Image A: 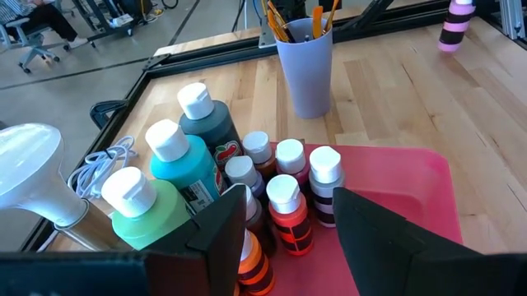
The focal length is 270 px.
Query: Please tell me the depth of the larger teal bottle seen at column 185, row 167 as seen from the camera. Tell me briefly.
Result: About 0.21 meters.
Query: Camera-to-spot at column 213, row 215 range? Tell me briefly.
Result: It's roughly 0.08 meters from the lens.
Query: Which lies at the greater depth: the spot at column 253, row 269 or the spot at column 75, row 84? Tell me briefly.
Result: The spot at column 75, row 84 sits farther back.
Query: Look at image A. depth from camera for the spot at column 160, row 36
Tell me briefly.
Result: The depth is 3.47 meters.
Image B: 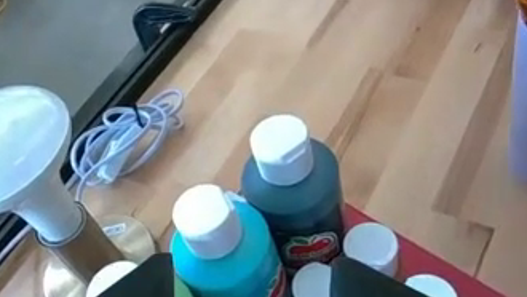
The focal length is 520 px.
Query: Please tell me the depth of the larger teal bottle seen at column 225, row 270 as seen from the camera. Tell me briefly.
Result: 0.23 meters from the camera.
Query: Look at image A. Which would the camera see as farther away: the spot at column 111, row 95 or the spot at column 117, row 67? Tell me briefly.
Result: I'd go with the spot at column 117, row 67.
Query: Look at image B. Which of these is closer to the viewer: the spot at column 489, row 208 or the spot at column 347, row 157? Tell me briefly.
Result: The closer one is the spot at column 489, row 208.
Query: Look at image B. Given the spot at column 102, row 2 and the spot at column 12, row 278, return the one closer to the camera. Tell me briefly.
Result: The spot at column 12, row 278 sits closer.
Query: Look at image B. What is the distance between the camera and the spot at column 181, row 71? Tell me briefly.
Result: 0.57 meters or so.
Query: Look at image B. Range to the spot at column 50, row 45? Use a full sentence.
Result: The camera is 2.39 meters from the spot at column 50, row 45.
